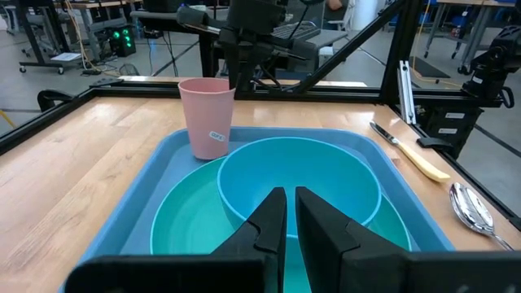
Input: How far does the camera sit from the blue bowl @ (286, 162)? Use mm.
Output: Its depth is about 300 mm.
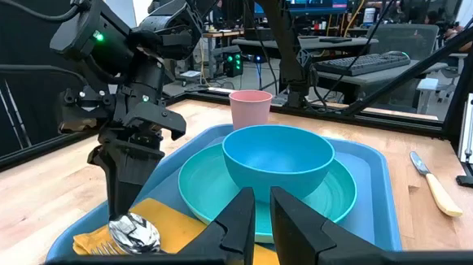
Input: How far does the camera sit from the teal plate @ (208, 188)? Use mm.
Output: Its depth is about 411 mm.
